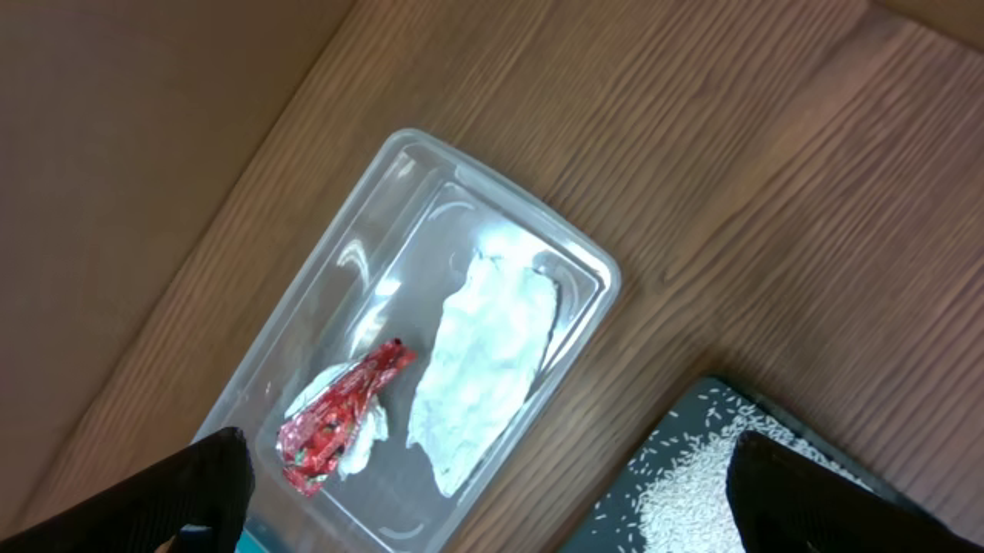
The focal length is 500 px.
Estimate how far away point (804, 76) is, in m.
0.372
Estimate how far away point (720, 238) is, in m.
0.380
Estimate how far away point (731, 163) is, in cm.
38.1
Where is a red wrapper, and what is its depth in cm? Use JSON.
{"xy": [315, 437], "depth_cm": 39.9}
